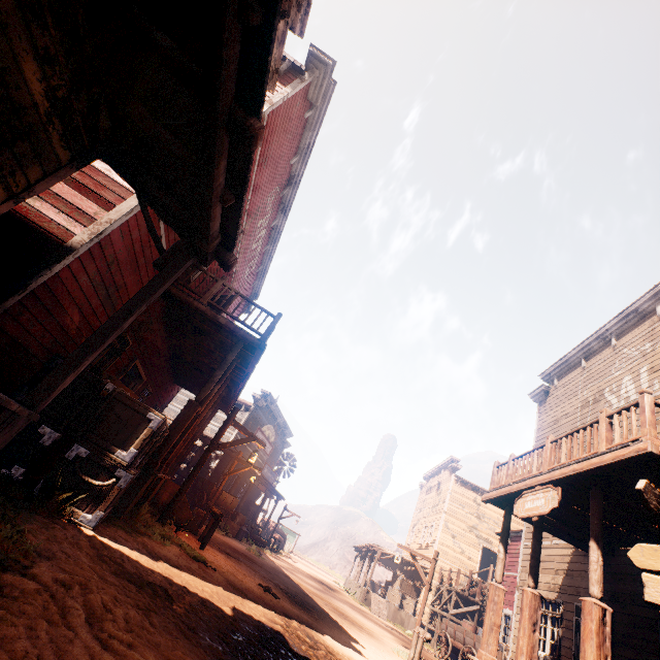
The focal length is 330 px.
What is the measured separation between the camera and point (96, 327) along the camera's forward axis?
7301mm

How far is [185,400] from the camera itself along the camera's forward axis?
993 inches

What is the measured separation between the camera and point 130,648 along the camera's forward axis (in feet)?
8.52

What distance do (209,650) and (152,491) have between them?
6623 millimetres

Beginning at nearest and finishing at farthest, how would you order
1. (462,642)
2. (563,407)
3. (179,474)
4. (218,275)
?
1. (218,275)
2. (563,407)
3. (462,642)
4. (179,474)

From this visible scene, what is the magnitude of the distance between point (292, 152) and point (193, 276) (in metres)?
5.97

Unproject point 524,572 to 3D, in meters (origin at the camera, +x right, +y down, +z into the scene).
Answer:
(7.24, 9.05, 12.30)

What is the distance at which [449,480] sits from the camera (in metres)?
28.4

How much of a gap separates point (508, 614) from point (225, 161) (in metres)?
23.4

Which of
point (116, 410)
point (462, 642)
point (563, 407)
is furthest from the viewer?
point (462, 642)

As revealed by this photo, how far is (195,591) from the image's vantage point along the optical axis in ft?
16.1

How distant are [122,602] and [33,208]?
5803 mm

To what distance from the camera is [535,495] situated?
7.67 meters

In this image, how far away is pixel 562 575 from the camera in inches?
412

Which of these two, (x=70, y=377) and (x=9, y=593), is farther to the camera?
(x=70, y=377)

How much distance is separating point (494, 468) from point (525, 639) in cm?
444

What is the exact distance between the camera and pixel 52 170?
4.04m

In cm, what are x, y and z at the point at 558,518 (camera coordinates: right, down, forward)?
(638, 526, 922)

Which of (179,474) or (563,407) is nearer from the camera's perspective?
(563,407)

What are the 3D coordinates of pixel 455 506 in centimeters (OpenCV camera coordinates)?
(1010, 1425, 2659)

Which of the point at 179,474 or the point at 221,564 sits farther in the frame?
the point at 179,474

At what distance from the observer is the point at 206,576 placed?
241 inches

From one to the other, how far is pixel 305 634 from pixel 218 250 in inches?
277
